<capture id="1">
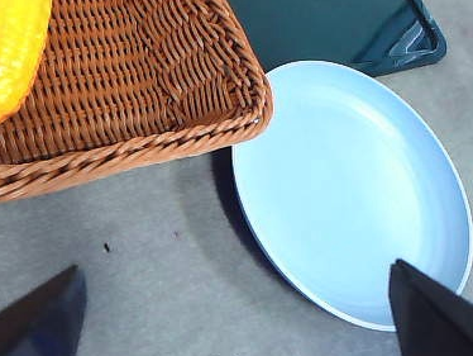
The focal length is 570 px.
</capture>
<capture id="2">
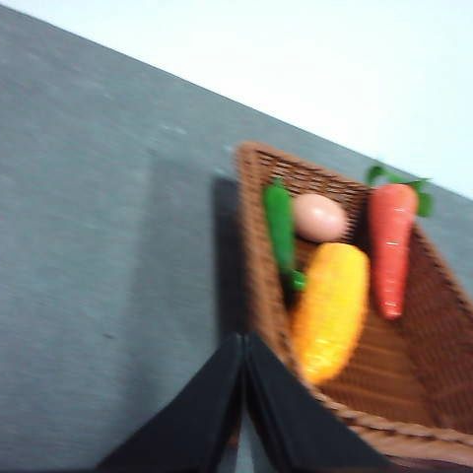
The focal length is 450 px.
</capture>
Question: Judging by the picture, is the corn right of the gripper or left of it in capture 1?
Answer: Left.

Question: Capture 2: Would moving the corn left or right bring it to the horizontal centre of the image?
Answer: Left.

